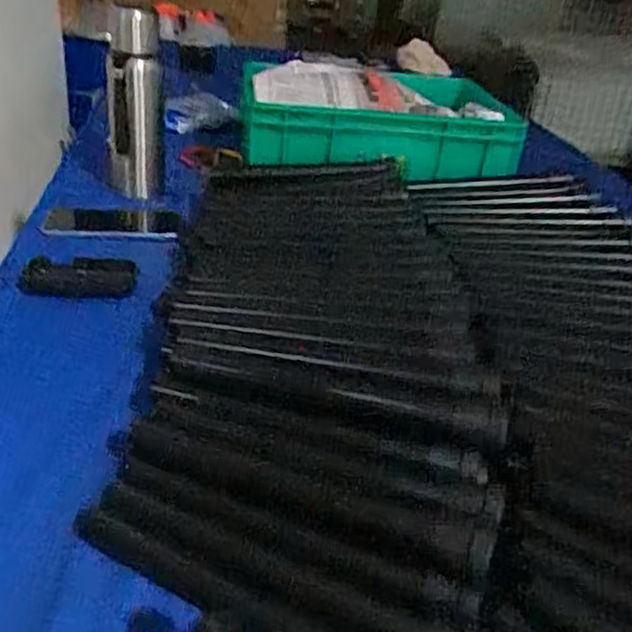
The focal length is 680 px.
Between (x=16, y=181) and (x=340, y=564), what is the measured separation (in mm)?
1016

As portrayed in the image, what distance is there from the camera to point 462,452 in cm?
44.3

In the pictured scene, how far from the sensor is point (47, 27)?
1137 mm

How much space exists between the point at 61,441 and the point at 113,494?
0.243 ft

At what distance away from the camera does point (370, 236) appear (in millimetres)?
906

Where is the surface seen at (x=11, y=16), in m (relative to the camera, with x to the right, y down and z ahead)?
(-0.492, -0.484, 1.091)

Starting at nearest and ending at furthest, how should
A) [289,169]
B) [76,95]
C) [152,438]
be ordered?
[152,438]
[289,169]
[76,95]

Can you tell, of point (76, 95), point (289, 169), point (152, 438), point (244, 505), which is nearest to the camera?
point (244, 505)

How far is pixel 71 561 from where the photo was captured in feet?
1.365

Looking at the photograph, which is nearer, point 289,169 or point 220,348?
point 220,348

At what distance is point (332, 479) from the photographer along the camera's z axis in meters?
0.443

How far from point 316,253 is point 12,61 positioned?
2.149 ft

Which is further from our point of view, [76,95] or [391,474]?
[76,95]

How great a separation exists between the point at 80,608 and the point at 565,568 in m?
0.286

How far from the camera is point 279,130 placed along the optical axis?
2.886ft

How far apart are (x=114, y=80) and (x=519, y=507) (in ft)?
2.284

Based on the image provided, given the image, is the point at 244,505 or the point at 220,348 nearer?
the point at 244,505

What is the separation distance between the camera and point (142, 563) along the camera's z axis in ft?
1.344

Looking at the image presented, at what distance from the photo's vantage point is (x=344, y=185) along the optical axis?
86.9cm

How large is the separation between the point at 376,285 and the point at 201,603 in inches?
22.64

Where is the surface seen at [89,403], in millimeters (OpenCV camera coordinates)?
(-176, 68, 526)

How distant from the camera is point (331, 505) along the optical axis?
1.419 ft

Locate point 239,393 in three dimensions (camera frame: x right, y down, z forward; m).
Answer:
(-0.056, 0.057, 0.492)
